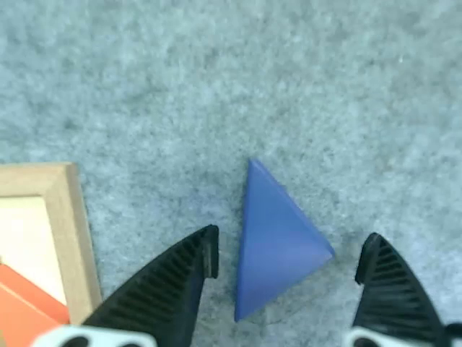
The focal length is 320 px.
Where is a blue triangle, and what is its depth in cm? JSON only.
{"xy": [284, 249], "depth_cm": 11.6}
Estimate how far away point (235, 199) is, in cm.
12.2
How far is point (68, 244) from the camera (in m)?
0.119
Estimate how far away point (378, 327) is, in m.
0.078
